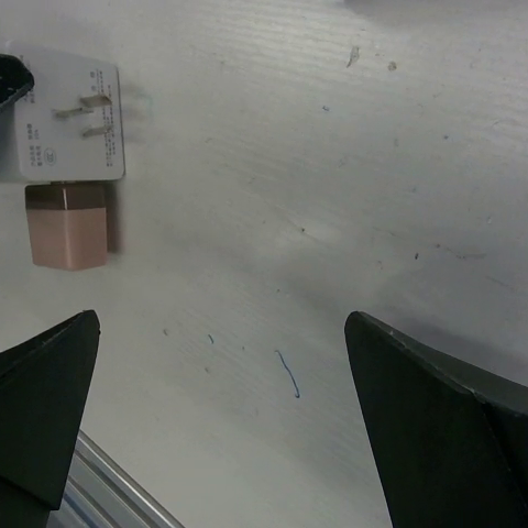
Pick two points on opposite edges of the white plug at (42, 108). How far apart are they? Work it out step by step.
Actual size ≈ 5.9 cm
Opposite edges: (42, 47), (42, 182)
Apparent size = 182 - 47 = 135 px
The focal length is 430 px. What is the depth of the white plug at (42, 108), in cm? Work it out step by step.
Depth = focal length · actual size / apparent size = 430 · 5.9 / 135 = 18.8 cm
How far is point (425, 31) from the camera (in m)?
0.144
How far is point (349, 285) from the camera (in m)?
0.175
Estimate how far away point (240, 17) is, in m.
0.181
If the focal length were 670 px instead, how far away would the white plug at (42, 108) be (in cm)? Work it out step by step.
Depth = focal length · actual size / apparent size = 670 · 5.9 / 135 = 29.3 cm
